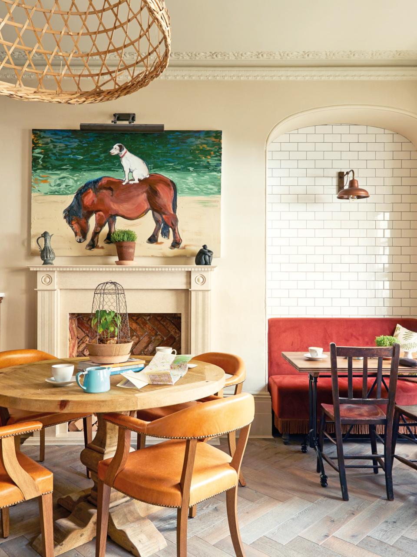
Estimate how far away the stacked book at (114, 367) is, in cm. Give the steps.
Edge pixels: (76, 368), (144, 363)
Actual span ≈ 38.7 cm
Span in pixels = sqrt((144 - 76)^2 + (368 - 363)^2) = 68 px
Focal length ≈ 440 px
Depth = focal length * actual span / span in pixels = 440 * 38.7 / 68 = 250.4 cm
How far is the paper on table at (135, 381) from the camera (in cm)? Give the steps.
Edge pixels: (117, 383), (149, 383)
Actual span ≈ 15.1 cm
Span in pixels = 149 - 117 = 32 px
Depth = focal length * actual span / span in pixels = 440 * 15.1 / 32 = 207.6 cm
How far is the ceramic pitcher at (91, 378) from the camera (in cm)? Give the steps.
Edge pixels: (75, 379), (109, 379)
Actual span ≈ 14.8 cm
Span in pixels = 109 - 75 = 34 px
Depth = focal length * actual span / span in pixels = 440 * 14.8 / 34 = 191.5 cm
